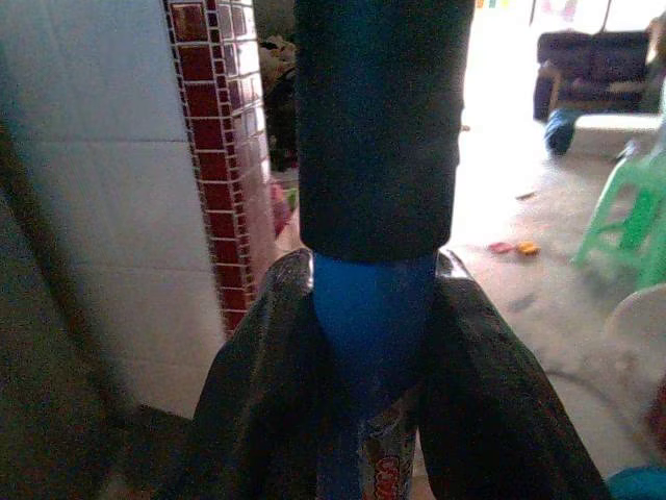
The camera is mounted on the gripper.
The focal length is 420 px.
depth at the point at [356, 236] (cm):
6.1
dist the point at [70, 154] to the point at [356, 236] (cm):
75.7
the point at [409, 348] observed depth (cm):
7.0
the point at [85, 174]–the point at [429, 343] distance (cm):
75.3
